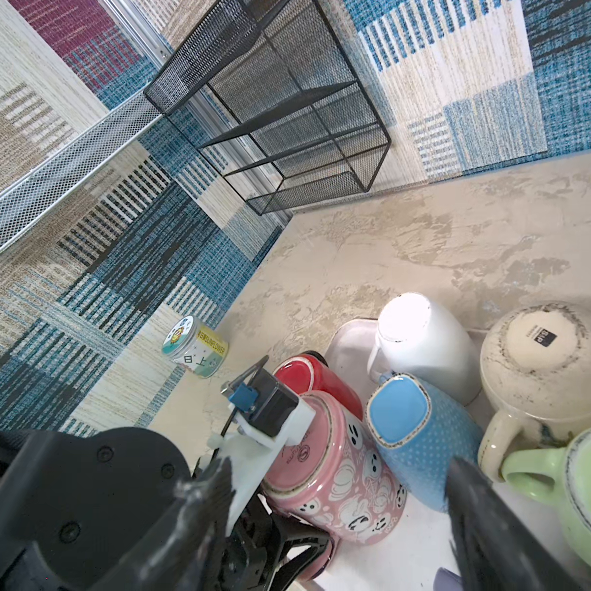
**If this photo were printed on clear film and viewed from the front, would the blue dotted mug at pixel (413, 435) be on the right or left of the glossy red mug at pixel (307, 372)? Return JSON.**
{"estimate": "right"}

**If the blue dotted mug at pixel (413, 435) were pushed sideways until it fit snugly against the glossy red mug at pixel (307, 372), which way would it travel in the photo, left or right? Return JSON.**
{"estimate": "left"}

